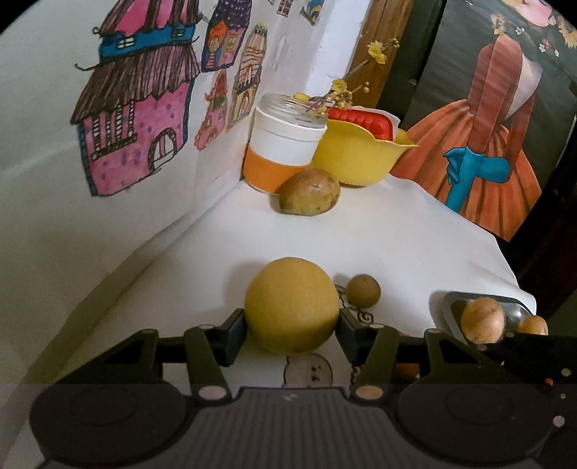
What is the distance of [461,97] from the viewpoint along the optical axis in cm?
54.7

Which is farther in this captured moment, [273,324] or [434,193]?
[434,193]

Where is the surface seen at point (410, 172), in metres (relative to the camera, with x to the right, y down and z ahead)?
(0.361, -0.237, 0.727)

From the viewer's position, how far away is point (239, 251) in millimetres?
222

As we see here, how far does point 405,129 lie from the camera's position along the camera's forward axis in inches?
25.69

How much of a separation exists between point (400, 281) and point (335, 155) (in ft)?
0.609

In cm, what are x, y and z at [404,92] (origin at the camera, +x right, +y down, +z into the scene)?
(31.0, -43.3, 58.8)

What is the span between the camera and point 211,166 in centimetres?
20.9

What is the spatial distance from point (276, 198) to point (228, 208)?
2.56 inches

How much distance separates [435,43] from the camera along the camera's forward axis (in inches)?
18.62

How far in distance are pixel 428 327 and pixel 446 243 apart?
200 millimetres

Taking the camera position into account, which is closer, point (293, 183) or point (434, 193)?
point (293, 183)

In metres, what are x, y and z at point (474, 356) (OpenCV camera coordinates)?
(0.060, 0.035, 0.067)

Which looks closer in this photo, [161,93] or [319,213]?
[161,93]

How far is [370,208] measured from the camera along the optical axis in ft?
1.190

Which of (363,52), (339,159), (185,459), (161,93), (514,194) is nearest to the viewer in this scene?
(185,459)

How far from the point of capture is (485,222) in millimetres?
749

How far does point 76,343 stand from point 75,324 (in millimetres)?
14

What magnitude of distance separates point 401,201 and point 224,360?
15.98 inches

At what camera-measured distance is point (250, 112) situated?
253mm

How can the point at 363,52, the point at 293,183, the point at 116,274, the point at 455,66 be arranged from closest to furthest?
the point at 116,274 < the point at 293,183 < the point at 363,52 < the point at 455,66

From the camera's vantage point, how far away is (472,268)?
32.7cm

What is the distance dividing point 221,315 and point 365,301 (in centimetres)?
10.9
